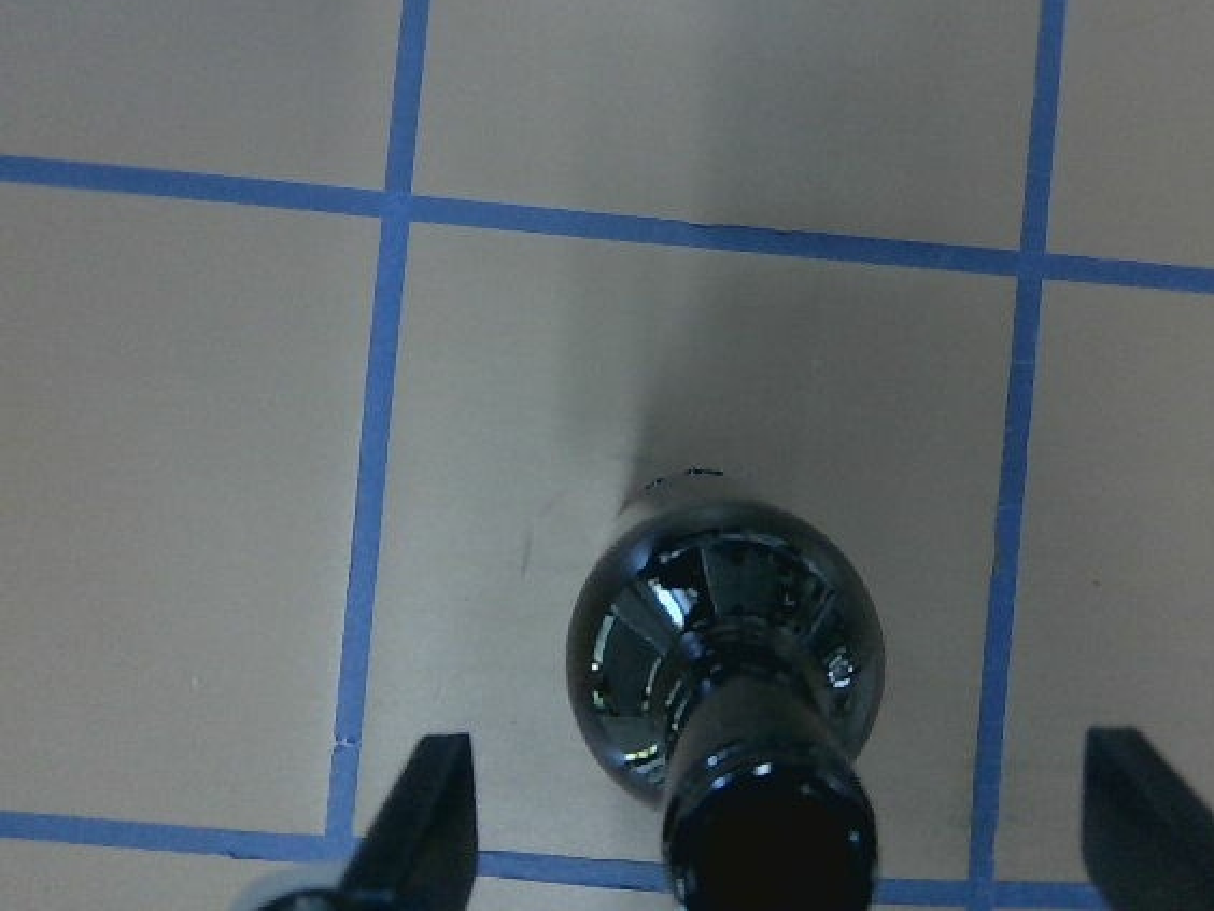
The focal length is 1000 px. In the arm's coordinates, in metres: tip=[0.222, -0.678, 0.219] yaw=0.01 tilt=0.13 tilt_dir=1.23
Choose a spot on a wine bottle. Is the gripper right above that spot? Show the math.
Wine bottle: pixel (722, 621)
Spot straight below the gripper: (771, 755)
Offset right in the picture ≈ -0.005 m
Offset up in the picture ≈ 0.012 m
Picture right, in the arm's axes = (cos(yaw), sin(yaw)) = (cos(0.01), sin(0.01)) = (1.000, 0.010)
Picture up, in the arm's axes = (-sin(yaw), cos(yaw)) = (-0.010, 1.000)
Move = offset right × picture right + offset up × picture up = -0.005 × (1.000, 0.010) + 0.012 × (-0.010, 1.000) = (-0.005, 0.012) m
New position = tip + move = (0.222, -0.678) + (-0.005, 0.012) = (0.217, -0.666) m
Distance to move = √((-0.005)² + 0.012²) = 0.013 m
Lined up (within 0.02 m)? 0.013 < 0.02, so yes
